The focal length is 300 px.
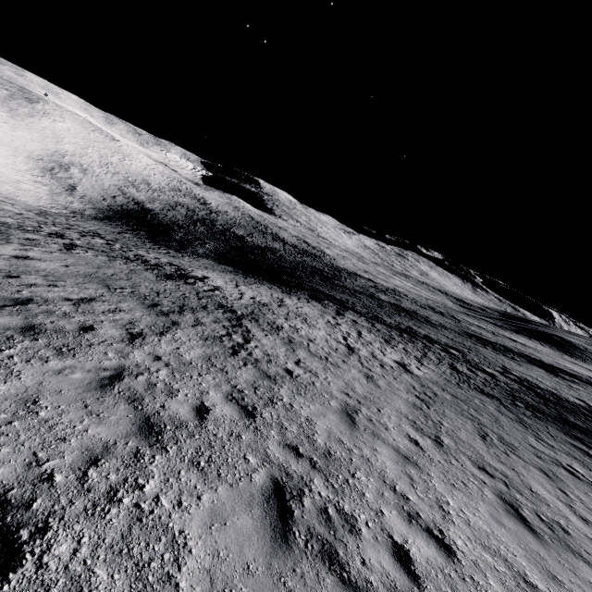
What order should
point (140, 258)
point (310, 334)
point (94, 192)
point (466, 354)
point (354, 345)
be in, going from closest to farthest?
point (310, 334) < point (354, 345) < point (140, 258) < point (466, 354) < point (94, 192)

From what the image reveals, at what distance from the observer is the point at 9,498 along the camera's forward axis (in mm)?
3229

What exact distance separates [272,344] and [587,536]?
9.88 m

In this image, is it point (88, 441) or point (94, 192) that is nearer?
point (88, 441)

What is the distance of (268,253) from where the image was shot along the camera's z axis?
67250 mm

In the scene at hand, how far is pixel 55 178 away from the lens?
2483 inches

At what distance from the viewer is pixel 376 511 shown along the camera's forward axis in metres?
5.08

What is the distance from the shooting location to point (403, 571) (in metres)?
4.15

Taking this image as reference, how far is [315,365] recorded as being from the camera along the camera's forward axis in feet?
37.1

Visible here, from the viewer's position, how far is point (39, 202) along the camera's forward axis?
161ft

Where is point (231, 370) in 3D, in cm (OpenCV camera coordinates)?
(-181, 210, 833)

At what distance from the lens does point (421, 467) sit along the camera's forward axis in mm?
6992

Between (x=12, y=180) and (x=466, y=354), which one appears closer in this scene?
(x=466, y=354)

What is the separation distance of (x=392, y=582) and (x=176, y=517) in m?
2.97

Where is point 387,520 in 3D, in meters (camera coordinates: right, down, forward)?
(1.53, 3.76, 4.96)

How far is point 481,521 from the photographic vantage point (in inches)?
232

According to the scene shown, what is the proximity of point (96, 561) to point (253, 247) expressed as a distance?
69.2 m

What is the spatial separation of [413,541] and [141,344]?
287 inches

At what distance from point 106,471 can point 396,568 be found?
4.20 m

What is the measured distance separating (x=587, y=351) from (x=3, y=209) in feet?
344

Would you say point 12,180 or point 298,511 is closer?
point 298,511

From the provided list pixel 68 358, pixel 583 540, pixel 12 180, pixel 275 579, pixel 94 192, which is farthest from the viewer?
pixel 94 192

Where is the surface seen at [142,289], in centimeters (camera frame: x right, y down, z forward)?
(-698, -32, 1350)
